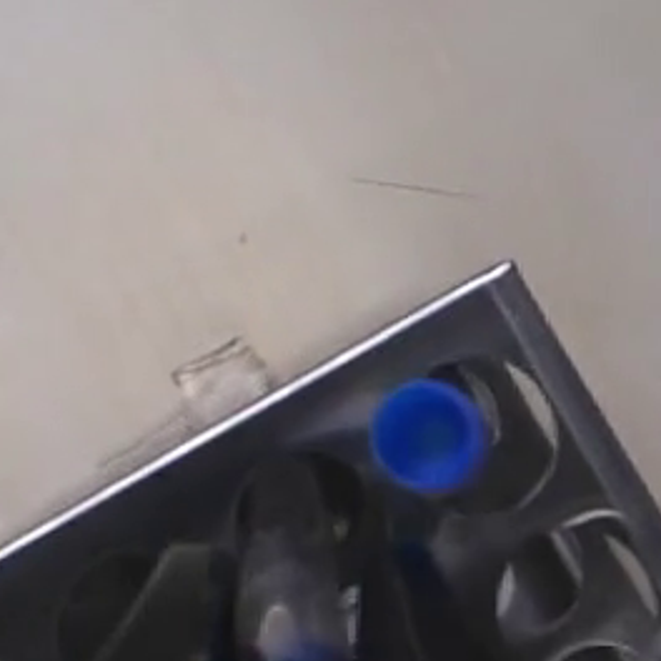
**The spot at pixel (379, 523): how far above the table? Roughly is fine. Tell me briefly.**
Measured up from the table, the spot at pixel (379, 523) is at 9cm.

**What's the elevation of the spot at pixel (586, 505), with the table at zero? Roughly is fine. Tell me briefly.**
Relative to the table, the height of the spot at pixel (586, 505) is 9cm.

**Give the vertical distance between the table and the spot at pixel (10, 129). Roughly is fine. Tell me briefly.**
The spot at pixel (10, 129) is 0cm above the table.

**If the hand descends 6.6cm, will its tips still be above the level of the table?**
Yes

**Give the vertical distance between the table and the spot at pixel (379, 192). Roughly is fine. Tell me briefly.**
Relative to the table, the height of the spot at pixel (379, 192) is 0cm.

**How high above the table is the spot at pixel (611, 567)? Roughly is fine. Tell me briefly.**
The spot at pixel (611, 567) is 9cm above the table.

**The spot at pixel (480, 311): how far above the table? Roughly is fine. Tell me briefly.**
Measured up from the table, the spot at pixel (480, 311) is at 9cm.

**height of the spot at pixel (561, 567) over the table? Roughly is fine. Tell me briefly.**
Relative to the table, the height of the spot at pixel (561, 567) is 9cm.

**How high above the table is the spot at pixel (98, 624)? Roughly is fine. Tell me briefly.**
Measured up from the table, the spot at pixel (98, 624) is at 8cm.

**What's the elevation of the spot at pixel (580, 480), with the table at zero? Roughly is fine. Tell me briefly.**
Measured up from the table, the spot at pixel (580, 480) is at 9cm.

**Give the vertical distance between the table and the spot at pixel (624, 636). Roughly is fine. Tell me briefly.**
The spot at pixel (624, 636) is 9cm above the table.

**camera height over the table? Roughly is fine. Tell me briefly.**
The lens's height over the table is 25cm.

